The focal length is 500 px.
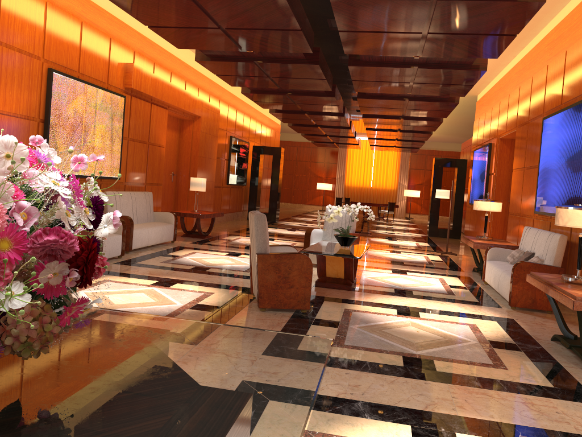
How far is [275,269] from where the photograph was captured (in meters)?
4.94

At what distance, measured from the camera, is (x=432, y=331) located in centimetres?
475

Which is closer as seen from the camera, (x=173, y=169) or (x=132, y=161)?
(x=132, y=161)

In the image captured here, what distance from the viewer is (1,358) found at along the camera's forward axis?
1.35m

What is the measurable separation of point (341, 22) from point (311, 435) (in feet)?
16.0

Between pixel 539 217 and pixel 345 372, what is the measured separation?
5415 millimetres

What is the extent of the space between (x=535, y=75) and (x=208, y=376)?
28.4 ft

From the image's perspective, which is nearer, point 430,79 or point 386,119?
point 430,79

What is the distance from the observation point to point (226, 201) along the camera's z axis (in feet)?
49.5

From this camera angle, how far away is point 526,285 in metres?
5.93

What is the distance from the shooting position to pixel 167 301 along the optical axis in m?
5.08

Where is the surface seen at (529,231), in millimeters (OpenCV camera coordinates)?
(3370, 472, 7102)

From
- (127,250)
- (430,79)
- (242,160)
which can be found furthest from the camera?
(242,160)

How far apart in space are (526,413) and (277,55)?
659cm

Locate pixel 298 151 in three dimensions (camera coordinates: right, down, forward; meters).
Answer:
(0.40, -2.66, 28.33)

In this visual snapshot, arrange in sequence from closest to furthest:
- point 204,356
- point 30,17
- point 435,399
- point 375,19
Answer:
point 204,356
point 435,399
point 375,19
point 30,17

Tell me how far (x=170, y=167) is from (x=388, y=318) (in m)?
7.98

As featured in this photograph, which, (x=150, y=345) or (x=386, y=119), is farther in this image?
(x=386, y=119)

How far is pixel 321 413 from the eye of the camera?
284 cm

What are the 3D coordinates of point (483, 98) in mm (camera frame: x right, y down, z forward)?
(4985, -2585, 13012)

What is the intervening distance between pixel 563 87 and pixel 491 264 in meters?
2.67

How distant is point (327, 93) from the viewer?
11.2 meters

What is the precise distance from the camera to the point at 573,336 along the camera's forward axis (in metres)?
4.47
